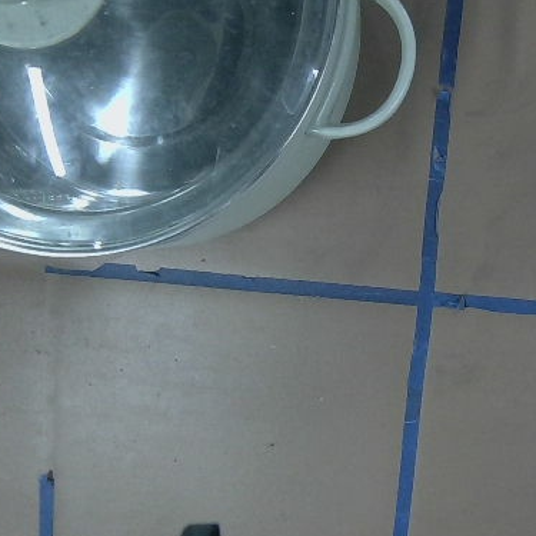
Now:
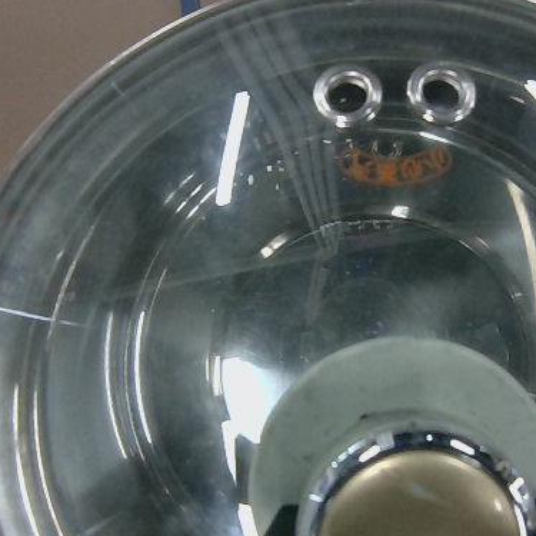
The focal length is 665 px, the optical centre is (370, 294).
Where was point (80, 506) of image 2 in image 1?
out of view
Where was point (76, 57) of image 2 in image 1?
out of view
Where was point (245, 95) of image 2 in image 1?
out of view
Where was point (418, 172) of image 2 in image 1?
out of view
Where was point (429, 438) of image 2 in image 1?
out of view
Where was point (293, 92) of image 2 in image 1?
out of view
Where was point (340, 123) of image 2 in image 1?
out of view
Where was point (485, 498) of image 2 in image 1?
out of view
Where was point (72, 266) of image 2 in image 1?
out of view
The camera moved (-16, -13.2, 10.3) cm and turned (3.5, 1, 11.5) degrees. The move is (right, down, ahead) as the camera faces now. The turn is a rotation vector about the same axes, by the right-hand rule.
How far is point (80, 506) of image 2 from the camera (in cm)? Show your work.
Match in image 1: out of view, so can't triangulate
Estimated depth ~ 19.7 cm
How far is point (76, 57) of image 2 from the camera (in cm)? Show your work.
Match in image 1: out of view, so can't triangulate
Estimated depth ~ 29.2 cm
